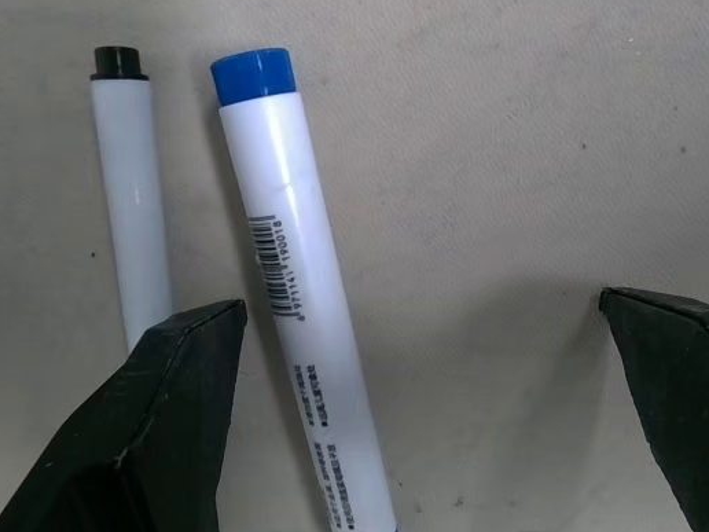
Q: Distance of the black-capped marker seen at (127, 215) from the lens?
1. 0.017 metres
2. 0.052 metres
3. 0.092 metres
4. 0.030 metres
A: 3
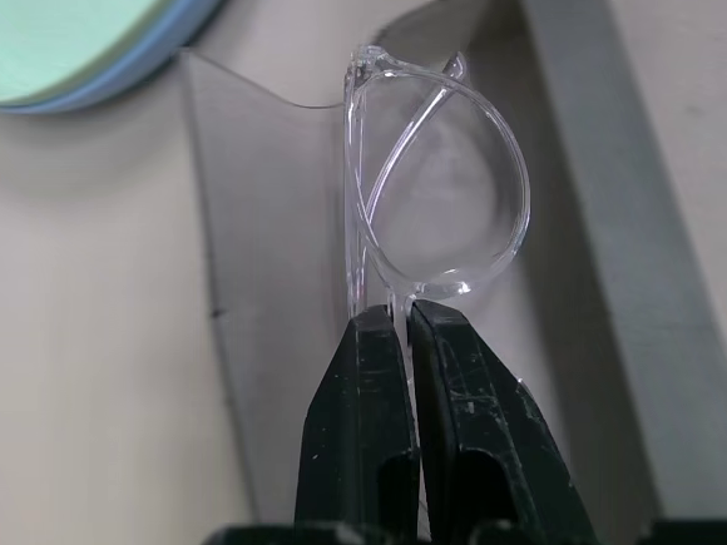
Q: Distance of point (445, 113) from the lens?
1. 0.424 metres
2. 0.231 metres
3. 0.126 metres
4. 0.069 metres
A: 3
